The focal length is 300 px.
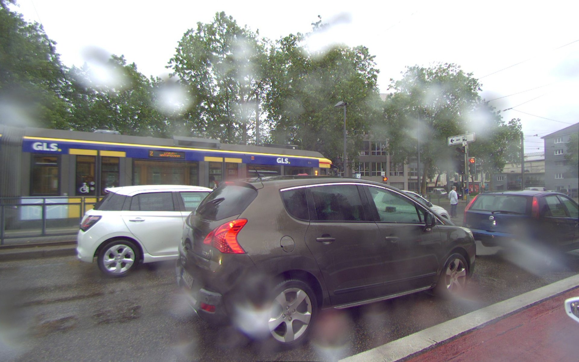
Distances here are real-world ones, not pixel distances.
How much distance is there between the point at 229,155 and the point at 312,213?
970 cm

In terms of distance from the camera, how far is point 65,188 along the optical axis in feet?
31.2

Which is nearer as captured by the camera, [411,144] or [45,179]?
[45,179]

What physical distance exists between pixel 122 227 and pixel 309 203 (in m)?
3.47

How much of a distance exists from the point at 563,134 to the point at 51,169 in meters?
97.0

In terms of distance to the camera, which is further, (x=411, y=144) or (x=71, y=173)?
(x=411, y=144)

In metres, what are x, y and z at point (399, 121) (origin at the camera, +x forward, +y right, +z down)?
(44.83, 16.32, -8.92)

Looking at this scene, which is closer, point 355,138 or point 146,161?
point 146,161

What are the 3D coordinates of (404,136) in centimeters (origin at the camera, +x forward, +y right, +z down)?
(4145, 1569, -628)

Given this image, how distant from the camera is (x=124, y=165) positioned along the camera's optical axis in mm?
10167

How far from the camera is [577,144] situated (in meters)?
58.4

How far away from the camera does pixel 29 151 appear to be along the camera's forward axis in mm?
8893

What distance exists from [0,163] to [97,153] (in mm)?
2400

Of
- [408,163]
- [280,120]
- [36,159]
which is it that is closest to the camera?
[36,159]

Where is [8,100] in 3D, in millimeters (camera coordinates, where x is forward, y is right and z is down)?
(23563, -22435, -6295)

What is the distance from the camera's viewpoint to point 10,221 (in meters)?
8.63

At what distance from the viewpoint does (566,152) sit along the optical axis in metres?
62.2

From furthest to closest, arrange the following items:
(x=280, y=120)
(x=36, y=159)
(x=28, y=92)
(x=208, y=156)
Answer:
1. (x=280, y=120)
2. (x=28, y=92)
3. (x=208, y=156)
4. (x=36, y=159)

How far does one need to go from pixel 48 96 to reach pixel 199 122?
49.3 ft

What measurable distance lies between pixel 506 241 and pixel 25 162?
500 inches

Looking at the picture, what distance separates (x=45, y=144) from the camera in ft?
29.8

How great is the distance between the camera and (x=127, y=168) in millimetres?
10235

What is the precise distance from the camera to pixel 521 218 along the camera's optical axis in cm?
580
